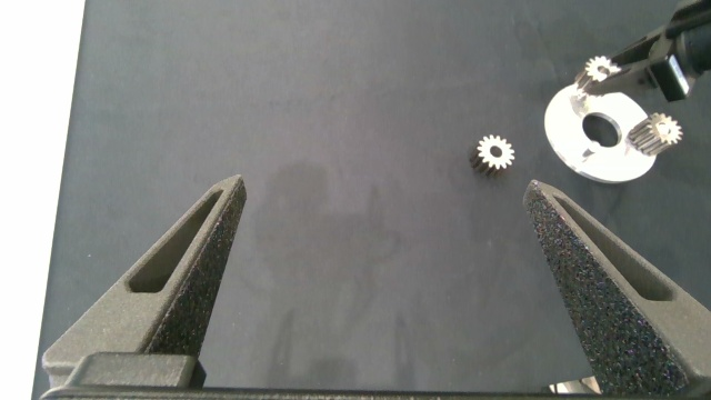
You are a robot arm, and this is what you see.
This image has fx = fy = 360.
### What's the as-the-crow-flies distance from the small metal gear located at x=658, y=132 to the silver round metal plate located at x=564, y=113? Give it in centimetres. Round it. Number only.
10

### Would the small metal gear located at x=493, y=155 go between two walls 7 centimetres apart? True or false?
true

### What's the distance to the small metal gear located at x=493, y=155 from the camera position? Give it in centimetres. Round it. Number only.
41

